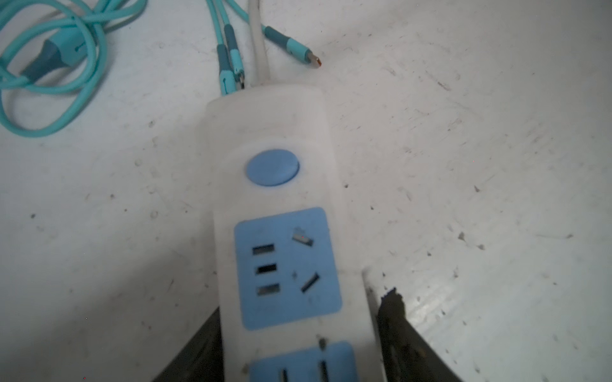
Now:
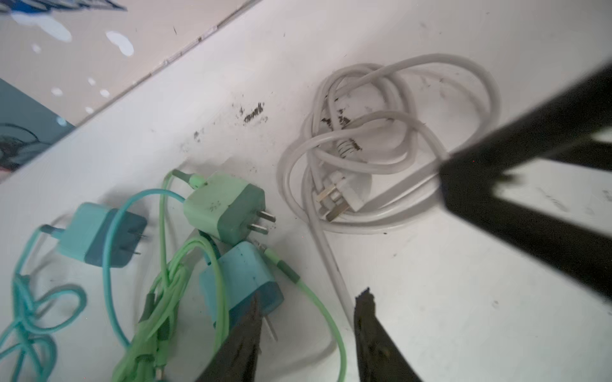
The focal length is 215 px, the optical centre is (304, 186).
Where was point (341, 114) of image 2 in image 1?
out of view
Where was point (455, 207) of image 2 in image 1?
moved
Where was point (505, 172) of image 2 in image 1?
moved
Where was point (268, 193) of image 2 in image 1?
out of view
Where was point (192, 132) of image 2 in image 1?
out of view
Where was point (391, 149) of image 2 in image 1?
out of view
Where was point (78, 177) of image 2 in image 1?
out of view
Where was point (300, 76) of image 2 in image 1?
out of view
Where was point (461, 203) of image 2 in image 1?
moved
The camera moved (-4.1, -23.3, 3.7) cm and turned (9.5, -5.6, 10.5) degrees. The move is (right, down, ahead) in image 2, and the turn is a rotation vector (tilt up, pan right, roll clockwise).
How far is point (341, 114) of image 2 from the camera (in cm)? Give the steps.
Match in image 1: out of view, so can't triangulate
Depth: about 20.5 cm
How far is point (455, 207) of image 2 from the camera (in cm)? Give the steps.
Match in image 1: it moved, so can't triangulate
Depth: about 6.7 cm
